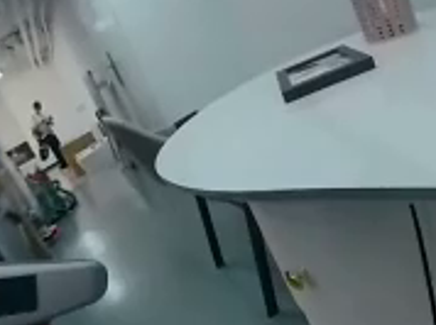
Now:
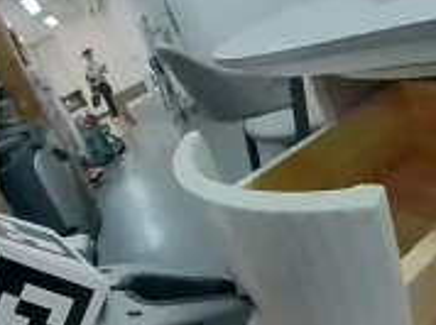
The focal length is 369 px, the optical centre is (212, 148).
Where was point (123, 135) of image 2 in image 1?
[74, 188]
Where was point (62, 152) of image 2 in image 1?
[15, 215]
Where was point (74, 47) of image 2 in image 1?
[19, 99]
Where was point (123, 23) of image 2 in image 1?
[68, 74]
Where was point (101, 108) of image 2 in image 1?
[49, 160]
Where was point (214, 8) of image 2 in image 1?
[157, 65]
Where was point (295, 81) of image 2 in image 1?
hidden
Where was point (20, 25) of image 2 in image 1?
out of view
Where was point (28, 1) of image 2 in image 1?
out of view
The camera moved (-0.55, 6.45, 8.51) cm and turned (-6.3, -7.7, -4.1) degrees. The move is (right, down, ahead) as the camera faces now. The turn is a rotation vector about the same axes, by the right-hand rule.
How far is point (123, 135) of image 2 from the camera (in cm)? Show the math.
Match in image 1: (74, 188)
Lens distortion: too large to triangulate
Depth by eye: about 411.8 cm
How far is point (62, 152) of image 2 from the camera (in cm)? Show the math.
Match in image 1: (15, 215)
Lens distortion: too large to triangulate
Depth by eye: about 212.6 cm
